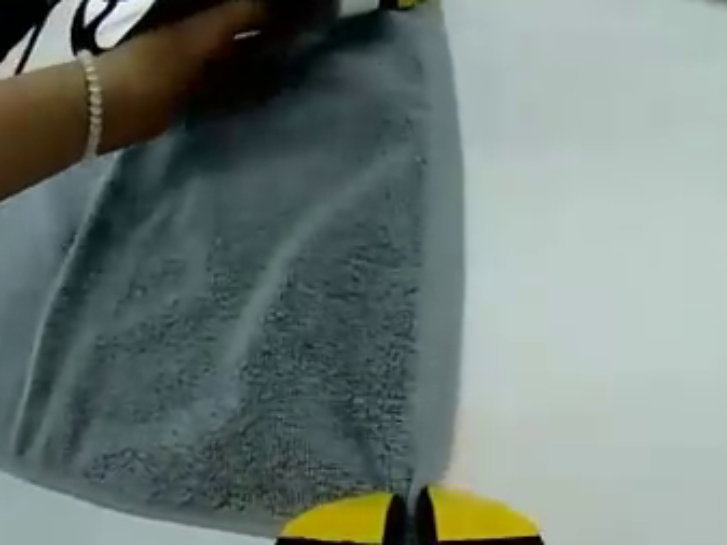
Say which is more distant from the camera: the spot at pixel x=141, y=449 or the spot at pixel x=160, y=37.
The spot at pixel x=160, y=37
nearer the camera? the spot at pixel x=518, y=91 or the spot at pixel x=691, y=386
The spot at pixel x=691, y=386
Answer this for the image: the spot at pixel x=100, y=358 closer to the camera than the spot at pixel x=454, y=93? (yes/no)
Yes
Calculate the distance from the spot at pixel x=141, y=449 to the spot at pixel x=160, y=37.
17.4cm
